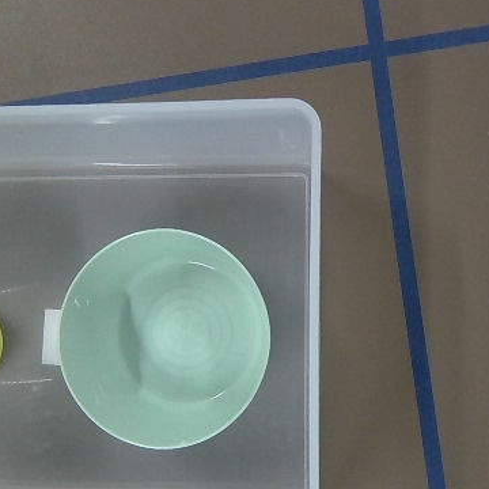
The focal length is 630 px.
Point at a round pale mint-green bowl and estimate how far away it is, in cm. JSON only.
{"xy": [167, 333], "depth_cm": 39.1}
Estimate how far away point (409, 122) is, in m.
0.385
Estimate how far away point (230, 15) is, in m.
0.400
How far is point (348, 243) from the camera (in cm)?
38.5
